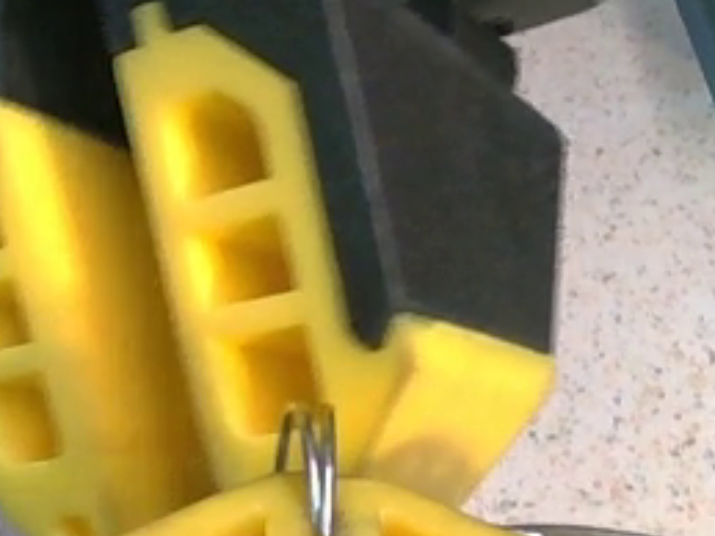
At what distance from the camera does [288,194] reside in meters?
0.098

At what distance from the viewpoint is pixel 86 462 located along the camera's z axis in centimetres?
11.7

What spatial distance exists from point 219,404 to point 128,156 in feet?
0.131

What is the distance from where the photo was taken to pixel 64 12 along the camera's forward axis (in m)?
0.127

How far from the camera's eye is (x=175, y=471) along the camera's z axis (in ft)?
0.412

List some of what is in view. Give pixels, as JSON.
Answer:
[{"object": "small wire ring", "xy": [310, 471]}]

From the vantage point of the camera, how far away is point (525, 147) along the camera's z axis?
0.402ft

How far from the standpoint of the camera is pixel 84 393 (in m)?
0.117

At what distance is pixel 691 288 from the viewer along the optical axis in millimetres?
393

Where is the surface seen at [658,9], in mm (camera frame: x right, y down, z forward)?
(149, -128, 527)

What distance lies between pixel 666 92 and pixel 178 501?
0.401 m

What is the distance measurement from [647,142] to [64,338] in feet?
1.239

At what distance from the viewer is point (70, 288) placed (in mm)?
118

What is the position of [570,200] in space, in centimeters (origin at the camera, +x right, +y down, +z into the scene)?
(8.7, -2.8, 44.4)

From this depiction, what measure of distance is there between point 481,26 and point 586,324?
0.267 m
